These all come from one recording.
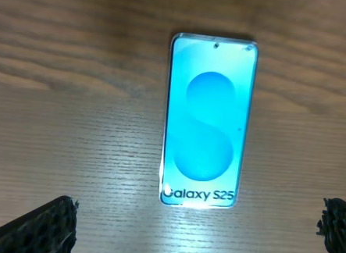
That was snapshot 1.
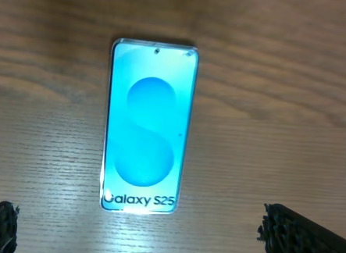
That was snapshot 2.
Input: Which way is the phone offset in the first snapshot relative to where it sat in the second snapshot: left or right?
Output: right
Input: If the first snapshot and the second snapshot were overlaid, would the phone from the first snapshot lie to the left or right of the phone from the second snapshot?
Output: right
